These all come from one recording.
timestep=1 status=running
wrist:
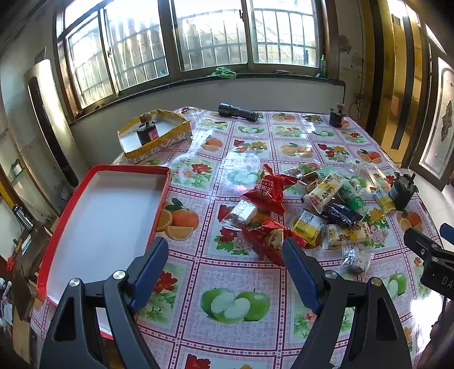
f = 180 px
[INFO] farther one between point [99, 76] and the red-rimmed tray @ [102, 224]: Point [99, 76]
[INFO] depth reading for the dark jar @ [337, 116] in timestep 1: 49.9 cm
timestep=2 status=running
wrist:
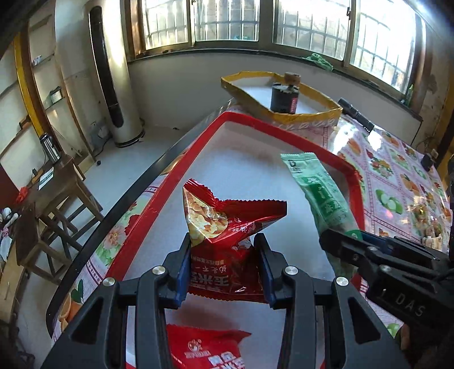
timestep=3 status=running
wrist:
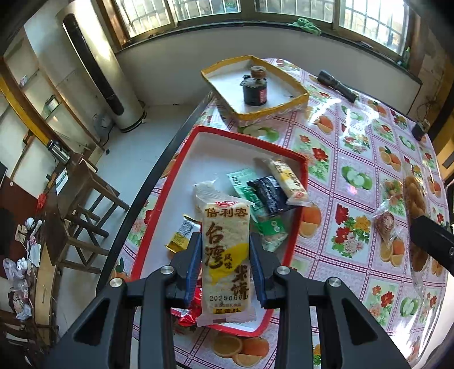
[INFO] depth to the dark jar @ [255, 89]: 33.0 cm
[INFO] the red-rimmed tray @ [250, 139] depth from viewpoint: 28.0 cm
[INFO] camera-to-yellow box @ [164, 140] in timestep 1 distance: 39.5 cm
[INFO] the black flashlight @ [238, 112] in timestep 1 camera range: 59.5 cm
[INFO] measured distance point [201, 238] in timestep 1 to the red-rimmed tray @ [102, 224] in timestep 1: 17.8 cm
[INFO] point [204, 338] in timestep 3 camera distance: 20.3 cm
